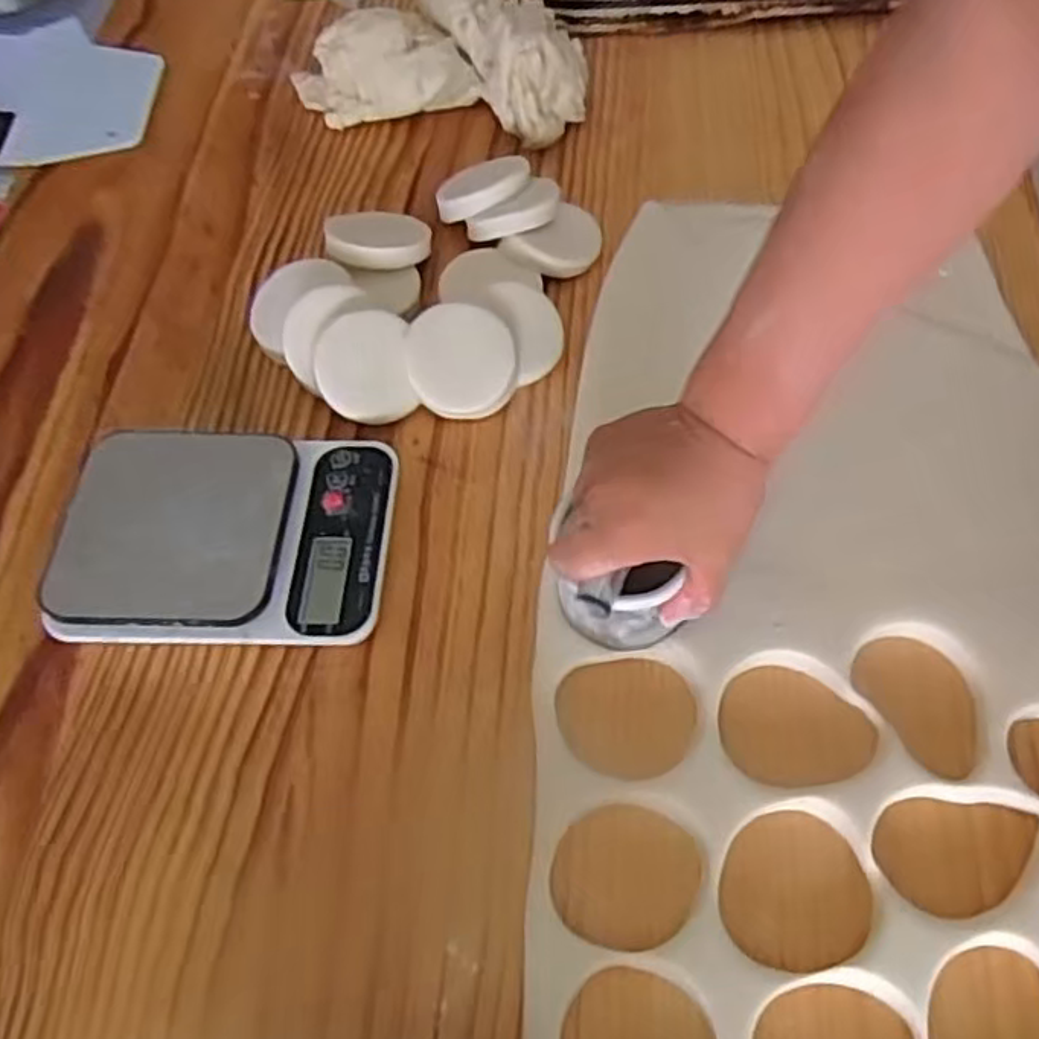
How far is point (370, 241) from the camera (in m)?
0.636
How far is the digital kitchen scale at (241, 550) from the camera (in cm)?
52.0
